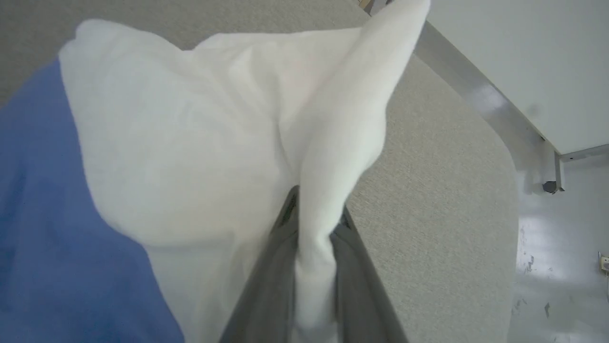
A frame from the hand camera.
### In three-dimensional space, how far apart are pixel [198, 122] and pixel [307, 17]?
~0.150 m

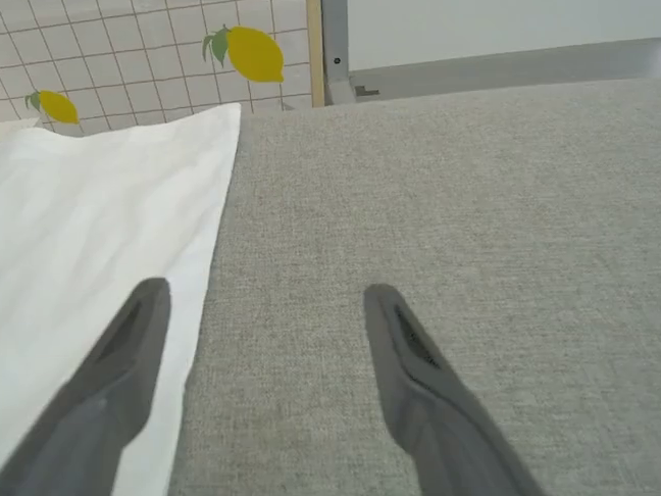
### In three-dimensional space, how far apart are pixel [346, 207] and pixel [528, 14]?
~0.892 m

